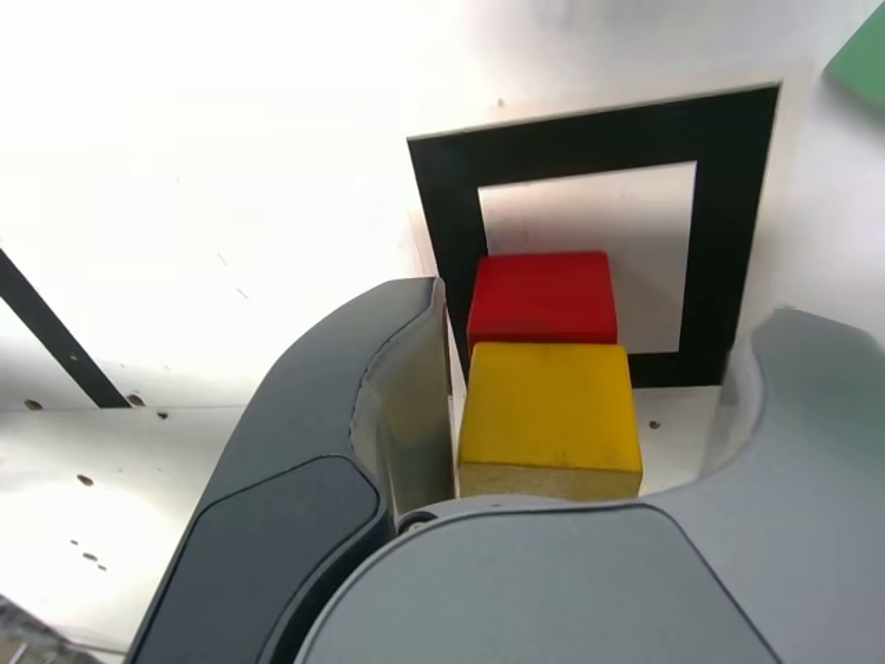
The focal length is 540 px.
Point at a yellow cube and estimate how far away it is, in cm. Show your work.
Location: (548, 428)
Edges: (463, 421), (634, 421)
Size in the image = 634 − 463 = 171 px
Actual size ≈ 3.9 cm
Distance from the camera = focal length × actual size ÷ size in the image = 540 × 3.9 ÷ 171 = 12.3 cm
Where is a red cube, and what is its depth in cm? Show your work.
Location: (533, 298)
Edges: (472, 301), (613, 297)
Size in the image = √((613 − 472)² + (301 − 297)²) = 141 px
Actual size ≈ 4.0 cm
Distance from the camera = focal length × actual size ÷ size in the image = 540 × 4.0 ÷ 141 = 15.3 cm
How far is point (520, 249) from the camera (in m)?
0.174
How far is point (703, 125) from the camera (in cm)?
14.1
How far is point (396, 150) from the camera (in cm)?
15.9
